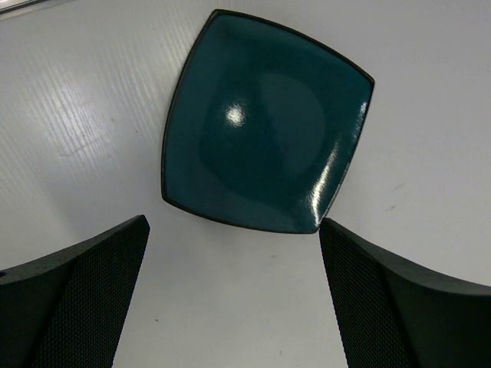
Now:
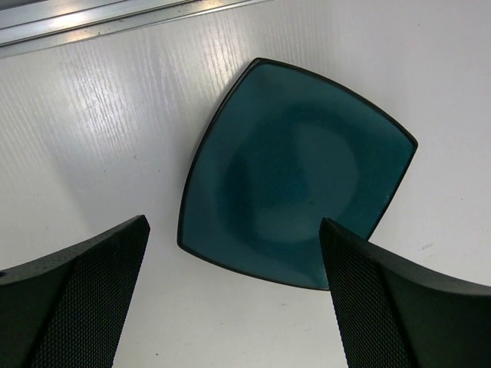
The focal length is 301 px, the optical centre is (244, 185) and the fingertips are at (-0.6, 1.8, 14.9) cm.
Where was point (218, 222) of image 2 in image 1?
[199, 174]
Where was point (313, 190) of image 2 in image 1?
[285, 136]
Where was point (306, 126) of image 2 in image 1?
[270, 74]
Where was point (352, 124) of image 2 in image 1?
[311, 68]
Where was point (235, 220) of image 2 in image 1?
[216, 172]
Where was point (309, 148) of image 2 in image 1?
[275, 95]
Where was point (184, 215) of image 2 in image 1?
[166, 170]
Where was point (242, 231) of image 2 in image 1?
[225, 183]
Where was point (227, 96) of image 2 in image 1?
[192, 50]
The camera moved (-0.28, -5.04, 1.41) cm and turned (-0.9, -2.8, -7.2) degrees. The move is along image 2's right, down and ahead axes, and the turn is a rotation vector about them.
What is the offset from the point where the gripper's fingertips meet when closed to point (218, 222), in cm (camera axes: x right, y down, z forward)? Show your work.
Same point in image 1: (199, 174)
Lens distortion: small
With the camera's turn undone = (199, 174) rotated by (0.9, 2.8, 7.2) degrees = (216, 165)
Parallax in y = 165 − 222 = -57 px
Pixels from centre = 165 − 185 = -20 px
Depth = (focal length × move down − pixels from centre × move ahead) ÷ parallax = (301 × (-5.04) − (-20) × 1.41) ÷ (-57) = (-1517.04 − (-28.2)) ÷ (-57) = -1488.84 ÷ (-57) = 26.1 cm
Right of the camera = (x − centre x) × depth ÷ focal length = (218 − 244) × 26.1 ÷ 301 = -2.3 cm
Down from the camera = (y − centre y) × depth ÷ focal length = (222 − 185) × 26.1 ÷ 301 = 3.2 cm
Offset = (right, down, depth) − fingertips = (-2.3, 3.2, 26.1) − (-0.6, 1.8, 14.9) = (-1.7, 1.4, 11.2) cm
Between the fingers? no
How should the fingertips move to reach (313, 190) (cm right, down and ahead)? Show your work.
Same point in image 1: (285, 136)
Lens distortion: small
With the camera's turn undone = (285, 136) rotated by (0.9, 2.8, 7.2) degrees = (306, 137)
Parallax in y = 137 − 190 = -53 px
Pixels from centre = 137 − 185 = -48 px
Depth = (focal length × move down − pixels from centre × move ahead) ÷ parallax = (301 × (-5.04) − (-48) × 1.41) ÷ (-53) = (-1517.04 − (-67.68)) ÷ (-53) = -1449.36 ÷ (-53) = 27.3 cm
Right of the camera = (x − centre x) × depth ÷ focal length = (313 − 244) × 27.3 ÷ 301 = 6.3 cm
Down from the camera = (y − centre y) × depth ÷ focal length = (190 − 185) × 27.3 ÷ 301 = 0.5 cm
Offset = (right, down, depth) − fingertips = (6.3, 0.5, 27.3) − (-0.6, 1.8, 14.9) = (6.9, -1.3, 12.4) cm
Between the fingers? no
